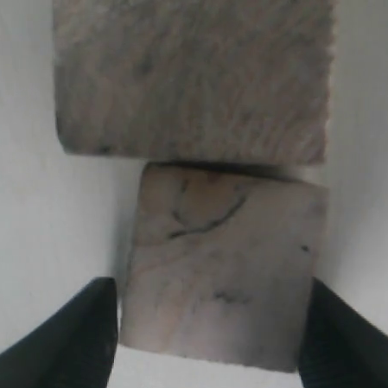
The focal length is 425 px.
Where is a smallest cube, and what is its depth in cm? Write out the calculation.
Position in the image: (223, 258)
Endpoints: (208, 359), (237, 173)
Span in pixels = √((237 - 208)² + (359 - 173)²) = 188 px
True span ≈ 3.8 cm
Distance from the camera = focal length · true span / span in pixels = 425 · 3.8 / 188 = 8.6 cm
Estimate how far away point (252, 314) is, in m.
0.084
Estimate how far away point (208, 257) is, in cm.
8.4
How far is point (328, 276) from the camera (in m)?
0.124
